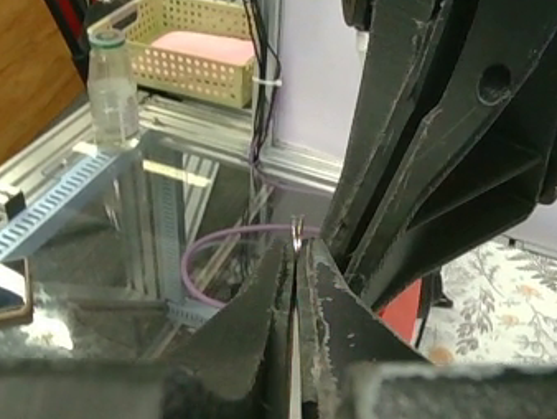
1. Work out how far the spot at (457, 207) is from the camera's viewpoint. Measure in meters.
Approximately 0.200 meters.
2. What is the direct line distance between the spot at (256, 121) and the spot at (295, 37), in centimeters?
Approximately 14.0 centimeters.
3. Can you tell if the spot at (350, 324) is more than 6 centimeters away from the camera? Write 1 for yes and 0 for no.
1
